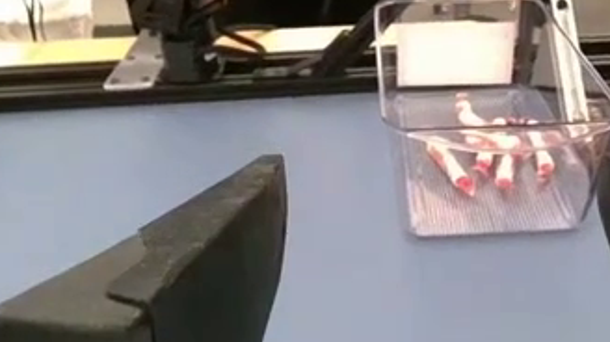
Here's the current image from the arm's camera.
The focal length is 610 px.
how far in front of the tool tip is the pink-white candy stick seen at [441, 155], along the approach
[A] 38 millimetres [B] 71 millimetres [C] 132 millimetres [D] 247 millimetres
[D] 247 millimetres
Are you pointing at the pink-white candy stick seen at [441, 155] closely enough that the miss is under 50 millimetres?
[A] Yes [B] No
[B] No
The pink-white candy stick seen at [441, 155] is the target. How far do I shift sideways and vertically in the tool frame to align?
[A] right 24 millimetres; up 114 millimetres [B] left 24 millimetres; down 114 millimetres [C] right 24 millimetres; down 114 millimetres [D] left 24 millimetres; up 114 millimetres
[C] right 24 millimetres; down 114 millimetres
